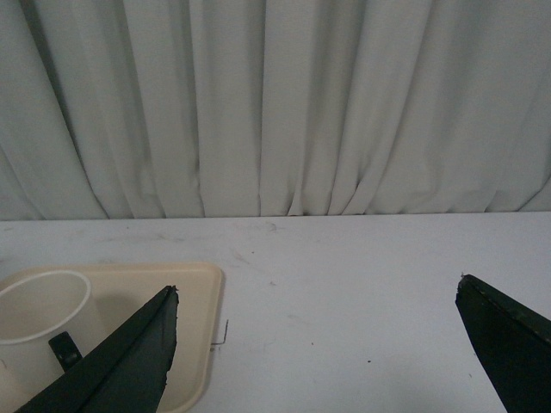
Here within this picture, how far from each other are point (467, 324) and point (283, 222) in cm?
52.2

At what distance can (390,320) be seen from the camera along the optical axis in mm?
423

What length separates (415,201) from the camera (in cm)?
61.5

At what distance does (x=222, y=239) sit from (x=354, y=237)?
0.221 metres

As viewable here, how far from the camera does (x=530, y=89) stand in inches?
19.13

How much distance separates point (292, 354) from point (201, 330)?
113 mm

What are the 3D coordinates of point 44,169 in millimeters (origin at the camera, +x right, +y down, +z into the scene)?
(-373, -66, 547)

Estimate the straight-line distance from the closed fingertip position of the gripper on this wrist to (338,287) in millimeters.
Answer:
391

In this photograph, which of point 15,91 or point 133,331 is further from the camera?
point 15,91

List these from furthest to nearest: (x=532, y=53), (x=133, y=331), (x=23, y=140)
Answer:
1. (x=23, y=140)
2. (x=532, y=53)
3. (x=133, y=331)

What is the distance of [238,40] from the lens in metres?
0.444

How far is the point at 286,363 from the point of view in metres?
0.373

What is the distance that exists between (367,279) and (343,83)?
0.930 ft

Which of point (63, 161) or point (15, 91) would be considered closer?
point (15, 91)

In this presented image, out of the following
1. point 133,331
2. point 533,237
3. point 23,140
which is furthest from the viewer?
point 533,237

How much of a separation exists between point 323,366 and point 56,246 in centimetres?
46.5

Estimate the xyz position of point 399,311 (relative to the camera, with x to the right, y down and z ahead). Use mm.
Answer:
(157, 129, 436)

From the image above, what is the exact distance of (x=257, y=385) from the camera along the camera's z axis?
35.1 centimetres

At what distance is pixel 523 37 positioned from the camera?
448mm

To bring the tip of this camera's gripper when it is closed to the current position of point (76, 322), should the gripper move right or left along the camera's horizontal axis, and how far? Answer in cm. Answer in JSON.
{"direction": "left", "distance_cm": 18.5}

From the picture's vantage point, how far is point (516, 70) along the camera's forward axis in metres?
0.472

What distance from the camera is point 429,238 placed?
22.53 inches

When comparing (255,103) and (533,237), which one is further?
(533,237)

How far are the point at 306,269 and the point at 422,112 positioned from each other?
29.1 cm

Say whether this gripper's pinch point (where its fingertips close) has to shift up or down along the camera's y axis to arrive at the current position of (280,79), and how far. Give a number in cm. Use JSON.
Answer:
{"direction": "up", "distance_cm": 19.9}

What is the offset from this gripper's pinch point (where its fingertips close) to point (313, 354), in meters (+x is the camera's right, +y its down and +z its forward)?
(0.035, 0.139, 0.283)

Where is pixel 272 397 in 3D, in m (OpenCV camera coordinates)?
(-0.003, 0.187, 0.341)
